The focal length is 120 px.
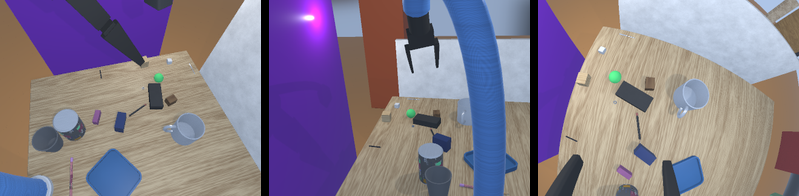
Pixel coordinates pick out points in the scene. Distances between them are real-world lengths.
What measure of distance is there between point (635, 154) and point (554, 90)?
23.48 inches

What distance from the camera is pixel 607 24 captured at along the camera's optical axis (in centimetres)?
112.6

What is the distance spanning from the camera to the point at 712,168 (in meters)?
0.418

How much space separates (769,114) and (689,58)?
1.943ft

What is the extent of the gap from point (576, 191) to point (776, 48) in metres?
1.073

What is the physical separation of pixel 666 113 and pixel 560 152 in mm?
399

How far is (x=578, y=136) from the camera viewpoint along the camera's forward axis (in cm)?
30.8

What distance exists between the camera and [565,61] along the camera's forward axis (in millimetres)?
518

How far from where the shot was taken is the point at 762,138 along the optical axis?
0.533 m

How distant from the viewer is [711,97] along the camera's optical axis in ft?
1.515

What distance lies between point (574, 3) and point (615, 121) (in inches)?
78.00

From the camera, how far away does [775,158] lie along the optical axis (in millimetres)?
1616

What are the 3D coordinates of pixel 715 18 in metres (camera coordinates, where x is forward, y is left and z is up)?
(0.448, -0.216, 0.351)

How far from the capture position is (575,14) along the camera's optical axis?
3.385 feet

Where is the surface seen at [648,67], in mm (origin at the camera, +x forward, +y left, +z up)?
(411, 66, 106)

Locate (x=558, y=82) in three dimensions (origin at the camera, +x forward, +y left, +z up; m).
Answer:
(0.505, 0.612, 0.103)

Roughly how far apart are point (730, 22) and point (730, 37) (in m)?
0.103

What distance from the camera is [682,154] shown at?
0.395 metres
